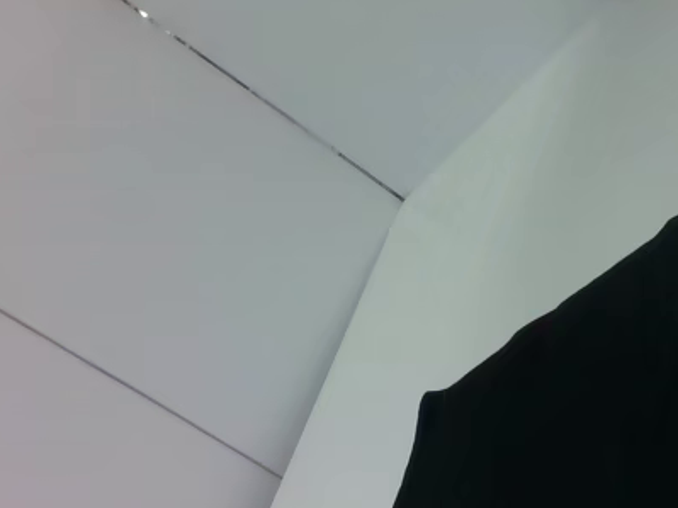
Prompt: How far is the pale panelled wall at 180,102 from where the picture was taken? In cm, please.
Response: 120.4 centimetres

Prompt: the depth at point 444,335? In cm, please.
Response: 85.8 centimetres

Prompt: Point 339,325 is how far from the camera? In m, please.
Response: 1.183 metres

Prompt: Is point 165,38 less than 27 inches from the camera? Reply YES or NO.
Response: NO

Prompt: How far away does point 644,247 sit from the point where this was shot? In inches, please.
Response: 23.9 inches

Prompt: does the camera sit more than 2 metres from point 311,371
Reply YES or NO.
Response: NO

